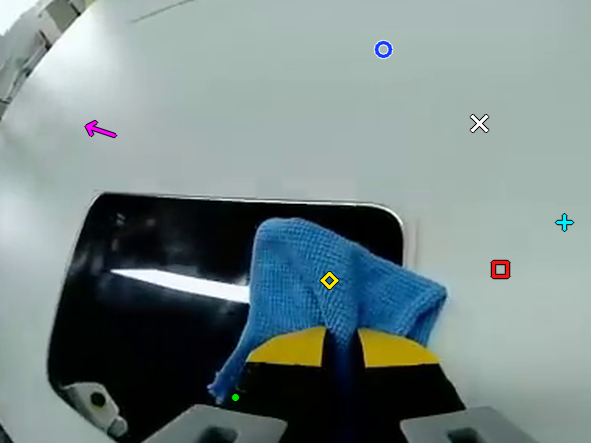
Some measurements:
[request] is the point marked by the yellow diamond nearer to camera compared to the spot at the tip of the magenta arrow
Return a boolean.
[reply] True
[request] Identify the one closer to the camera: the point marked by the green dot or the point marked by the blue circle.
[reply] The point marked by the green dot
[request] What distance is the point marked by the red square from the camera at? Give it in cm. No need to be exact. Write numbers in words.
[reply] Thirteen centimetres
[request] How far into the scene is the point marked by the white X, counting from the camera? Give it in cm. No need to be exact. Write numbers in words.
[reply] Sixteen centimetres
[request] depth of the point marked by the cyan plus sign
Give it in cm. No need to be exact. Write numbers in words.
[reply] Twelve centimetres
